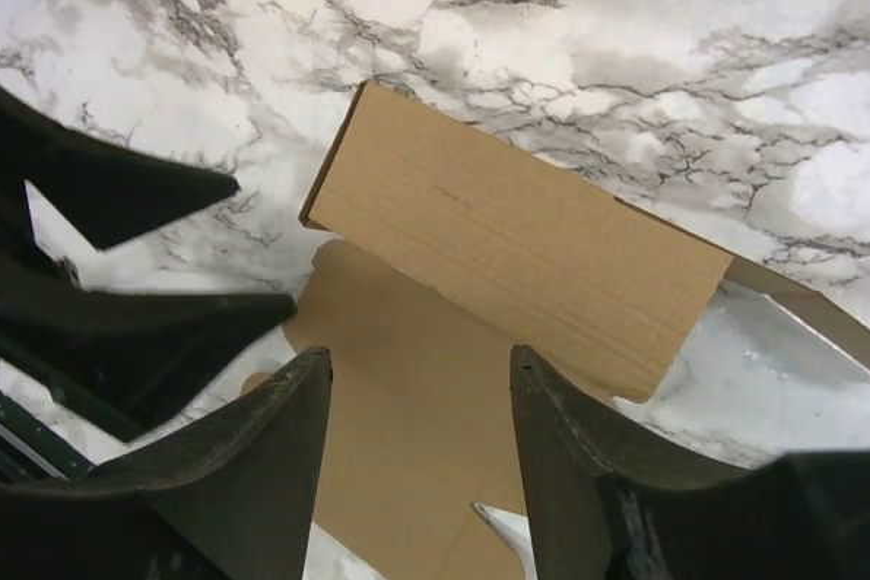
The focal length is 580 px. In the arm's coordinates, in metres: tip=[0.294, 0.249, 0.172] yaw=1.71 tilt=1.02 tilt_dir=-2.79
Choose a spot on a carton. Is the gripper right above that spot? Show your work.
Carton: at (478, 249)
Spot straight below the gripper: (531, 350)
Gap right in the picture ≈ 0.003 m
Gap up in the picture ≈ 0.037 m
Picture right, in the arm's axes = (cos(yaw), sin(yaw)) = (cos(1.71), sin(1.71)) = (-0.139, 0.990)
Picture up, in the arm's axes = (-sin(yaw), cos(yaw)) = (-0.990, -0.139)
Move = gap right × picture right + gap up × picture up = 0.003 × (-0.139, 0.990) + 0.037 × (-0.990, -0.139) = (-0.037, -0.002) m
New position = tip + move = (0.294, 0.249) + (-0.037, -0.002) = (0.257, 0.247) m
Length of the move = √((-0.037)² + (-0.002)²) = 0.037 m
Lined up (within 0.02 m)? 0.037 ≥ 0.02, so no
